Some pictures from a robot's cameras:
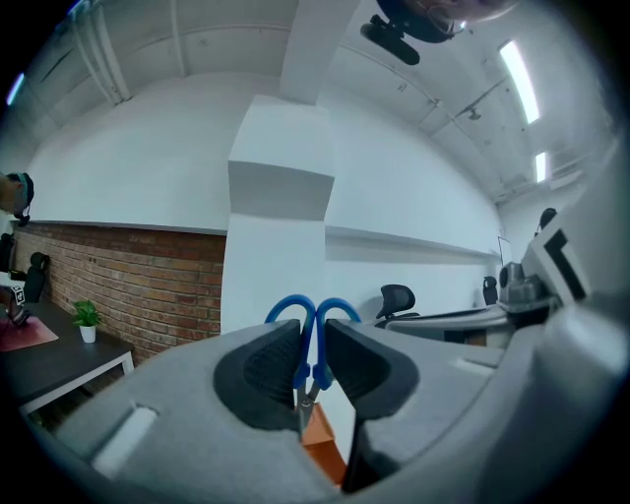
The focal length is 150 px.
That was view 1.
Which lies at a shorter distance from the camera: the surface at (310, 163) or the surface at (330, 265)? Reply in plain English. the surface at (310, 163)
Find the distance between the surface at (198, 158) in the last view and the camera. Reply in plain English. The surface at (198, 158) in the last view sits about 0.588 m away.
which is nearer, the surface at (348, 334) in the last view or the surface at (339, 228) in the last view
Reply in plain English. That would be the surface at (348, 334) in the last view.
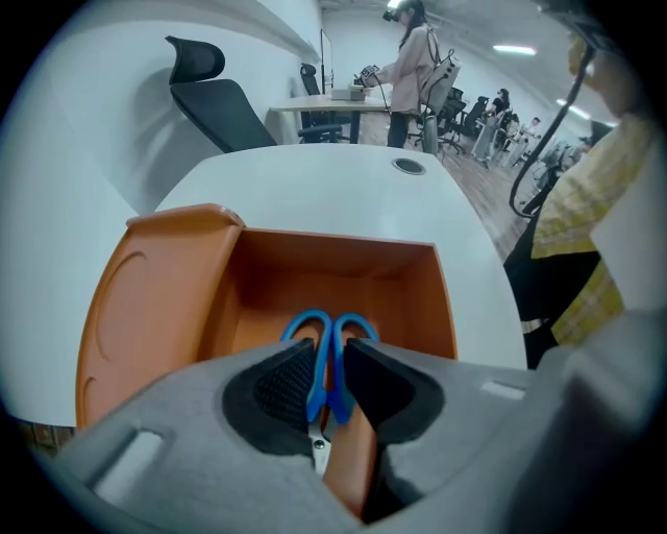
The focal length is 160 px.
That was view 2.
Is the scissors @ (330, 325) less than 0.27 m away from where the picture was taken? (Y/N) Y
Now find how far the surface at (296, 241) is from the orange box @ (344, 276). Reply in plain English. I'd say 0.058 m.
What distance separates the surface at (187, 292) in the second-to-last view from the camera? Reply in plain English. Roughly 0.600 m from the viewpoint.
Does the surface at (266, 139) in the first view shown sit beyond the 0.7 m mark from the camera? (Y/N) N
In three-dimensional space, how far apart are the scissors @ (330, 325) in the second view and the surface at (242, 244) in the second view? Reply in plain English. Looks like 0.095 m.
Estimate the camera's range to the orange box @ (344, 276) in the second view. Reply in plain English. That's 0.140 m.
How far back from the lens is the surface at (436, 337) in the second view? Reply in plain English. Maybe 0.084 m.
